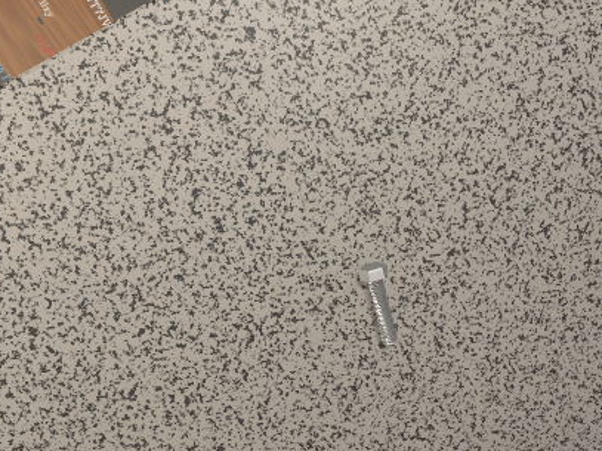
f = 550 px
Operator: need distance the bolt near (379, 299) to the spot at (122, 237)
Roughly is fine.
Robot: A straight line from the bolt near (379, 299) to the spot at (122, 237) would be 0.12 m long.
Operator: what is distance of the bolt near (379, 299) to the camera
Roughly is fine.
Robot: The bolt near (379, 299) is at a depth of 0.27 m.
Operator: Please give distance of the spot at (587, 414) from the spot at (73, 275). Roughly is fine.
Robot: Taking depth into account, the spot at (587, 414) and the spot at (73, 275) are 0.29 m apart.
